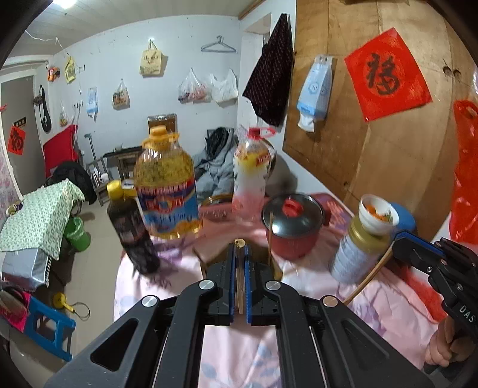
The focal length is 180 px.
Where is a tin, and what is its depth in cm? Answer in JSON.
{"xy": [358, 254], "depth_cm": 37.4}
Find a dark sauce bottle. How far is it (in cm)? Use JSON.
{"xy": [131, 236], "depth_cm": 35.4}
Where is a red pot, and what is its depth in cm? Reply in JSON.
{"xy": [293, 227], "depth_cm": 43.9}
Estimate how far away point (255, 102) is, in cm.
107.0
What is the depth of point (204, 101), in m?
2.055
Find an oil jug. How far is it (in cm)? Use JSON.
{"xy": [166, 194], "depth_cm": 41.6}
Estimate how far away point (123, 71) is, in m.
1.455
